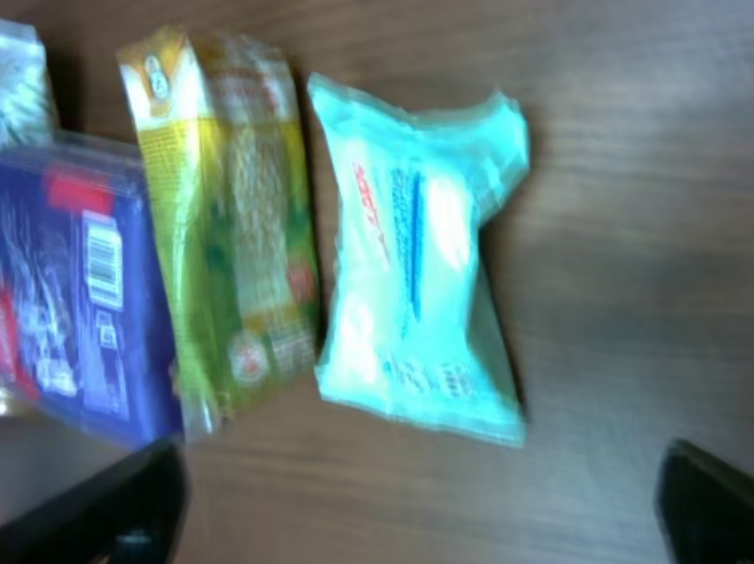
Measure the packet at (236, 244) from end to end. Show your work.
True span ≈ 13.4 cm
Edges: (200, 39), (263, 392)
Span in the image = √((263 - 200)² + (392 - 39)²) = 359 px
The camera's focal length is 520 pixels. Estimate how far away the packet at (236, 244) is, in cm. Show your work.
Depth = focal length × true span / span in the image = 520 × 13.4 / 359 = 19.4 cm
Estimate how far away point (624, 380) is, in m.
0.190
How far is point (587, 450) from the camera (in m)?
0.202
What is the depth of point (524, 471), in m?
0.216
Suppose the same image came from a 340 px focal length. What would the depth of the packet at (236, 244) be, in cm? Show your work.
Depth = focal length × true span / span in the image = 340 × 13.4 / 359 = 12.7 cm
